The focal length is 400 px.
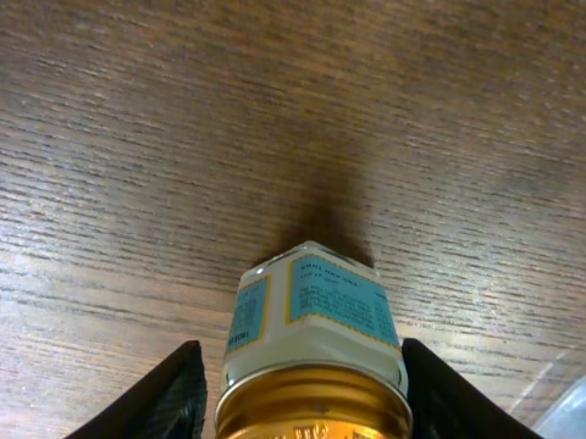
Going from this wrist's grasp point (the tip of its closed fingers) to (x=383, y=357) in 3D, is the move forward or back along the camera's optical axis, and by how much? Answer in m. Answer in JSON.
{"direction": "back", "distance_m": 0.017}

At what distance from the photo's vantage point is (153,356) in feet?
0.438

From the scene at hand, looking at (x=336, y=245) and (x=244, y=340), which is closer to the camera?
(x=244, y=340)

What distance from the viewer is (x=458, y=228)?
107 millimetres

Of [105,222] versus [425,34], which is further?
[105,222]

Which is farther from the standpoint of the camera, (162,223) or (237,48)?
(162,223)

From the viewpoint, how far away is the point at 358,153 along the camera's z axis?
0.098m

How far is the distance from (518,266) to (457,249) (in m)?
0.020

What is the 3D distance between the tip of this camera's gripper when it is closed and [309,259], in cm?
2.4

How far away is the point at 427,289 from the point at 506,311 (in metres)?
0.027

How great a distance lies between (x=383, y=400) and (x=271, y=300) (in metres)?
0.031

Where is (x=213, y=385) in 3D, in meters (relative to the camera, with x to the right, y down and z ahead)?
(-0.028, 0.058, 0.139)

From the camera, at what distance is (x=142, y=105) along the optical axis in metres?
0.094

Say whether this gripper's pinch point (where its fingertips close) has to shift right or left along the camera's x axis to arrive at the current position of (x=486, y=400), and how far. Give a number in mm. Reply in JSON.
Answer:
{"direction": "right", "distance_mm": 30}

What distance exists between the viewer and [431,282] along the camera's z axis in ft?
0.379

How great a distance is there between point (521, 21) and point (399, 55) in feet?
0.087

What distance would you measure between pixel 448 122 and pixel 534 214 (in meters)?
0.037

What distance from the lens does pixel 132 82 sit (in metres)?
0.092

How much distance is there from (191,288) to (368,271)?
0.172ft

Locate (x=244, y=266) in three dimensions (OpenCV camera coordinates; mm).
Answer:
(-14, 14, 115)

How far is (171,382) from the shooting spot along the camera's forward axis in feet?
0.242

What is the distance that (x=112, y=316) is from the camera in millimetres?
125

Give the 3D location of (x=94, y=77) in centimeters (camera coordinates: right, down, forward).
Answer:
(-4.5, -3.2, 9.1)

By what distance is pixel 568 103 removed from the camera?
0.296 ft

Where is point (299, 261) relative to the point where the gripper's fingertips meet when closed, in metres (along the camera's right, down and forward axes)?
(0.000, -0.023, 0.004)
